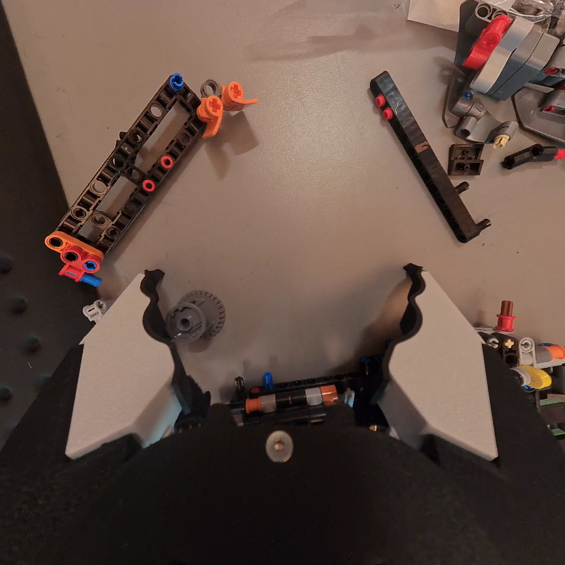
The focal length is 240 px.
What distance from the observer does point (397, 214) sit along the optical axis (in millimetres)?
138

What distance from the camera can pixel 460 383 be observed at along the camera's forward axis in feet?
0.217

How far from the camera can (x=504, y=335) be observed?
0.411 ft

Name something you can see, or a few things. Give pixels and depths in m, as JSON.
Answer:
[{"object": "beige tabletop", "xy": [290, 183], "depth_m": 0.138}]

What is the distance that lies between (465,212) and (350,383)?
0.115 m

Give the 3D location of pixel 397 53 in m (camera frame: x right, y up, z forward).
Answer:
(0.064, 0.127, 0.132)

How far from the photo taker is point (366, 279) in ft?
0.463

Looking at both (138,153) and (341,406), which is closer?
(341,406)

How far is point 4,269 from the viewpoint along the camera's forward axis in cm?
12.1

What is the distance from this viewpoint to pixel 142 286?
0.105m

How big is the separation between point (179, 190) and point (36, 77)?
0.101m

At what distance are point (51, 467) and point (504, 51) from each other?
215 millimetres

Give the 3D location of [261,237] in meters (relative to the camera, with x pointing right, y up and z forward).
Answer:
(-0.012, 0.027, 0.140)

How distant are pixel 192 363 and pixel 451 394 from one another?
5.18 inches

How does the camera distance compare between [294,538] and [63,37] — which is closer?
[294,538]

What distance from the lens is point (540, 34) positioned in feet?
0.347

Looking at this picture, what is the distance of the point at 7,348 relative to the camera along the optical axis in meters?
0.123

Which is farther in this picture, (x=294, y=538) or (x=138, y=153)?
(x=138, y=153)
